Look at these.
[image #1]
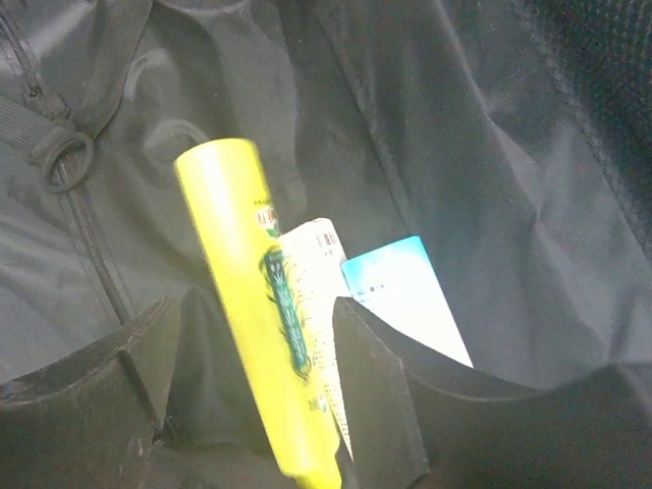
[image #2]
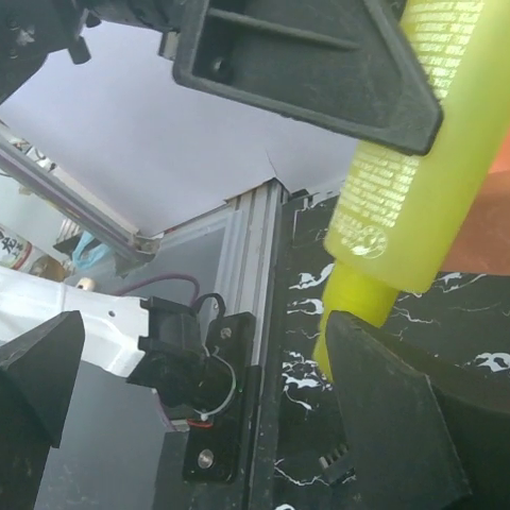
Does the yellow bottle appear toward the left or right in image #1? left
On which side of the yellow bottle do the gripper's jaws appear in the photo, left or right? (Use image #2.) left
